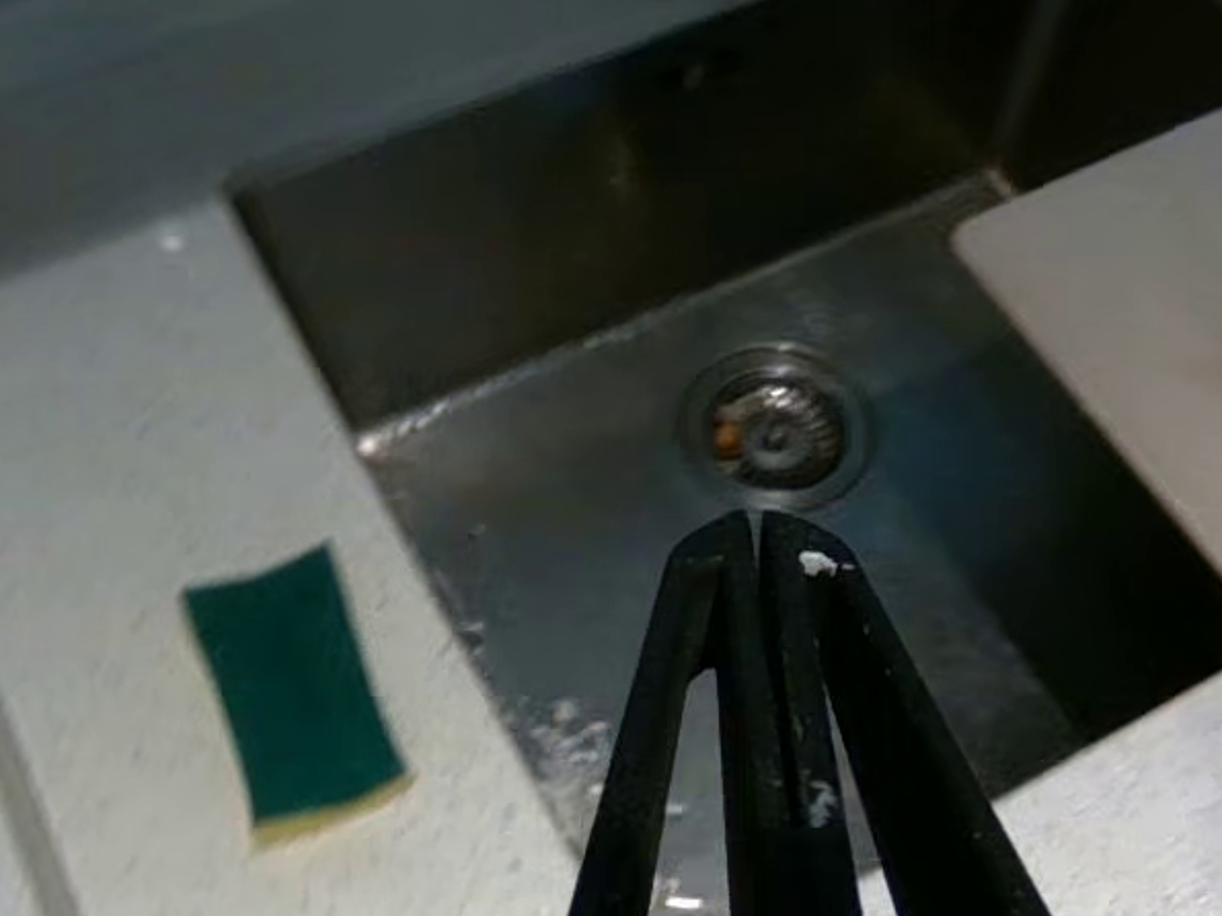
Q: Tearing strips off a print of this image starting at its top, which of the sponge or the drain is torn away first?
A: The drain
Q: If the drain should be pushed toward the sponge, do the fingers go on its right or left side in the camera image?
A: Right
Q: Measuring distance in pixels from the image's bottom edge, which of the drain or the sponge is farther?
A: The drain
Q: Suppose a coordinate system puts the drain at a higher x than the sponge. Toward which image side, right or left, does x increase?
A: Right
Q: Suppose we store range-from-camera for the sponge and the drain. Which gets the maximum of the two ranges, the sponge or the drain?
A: The drain
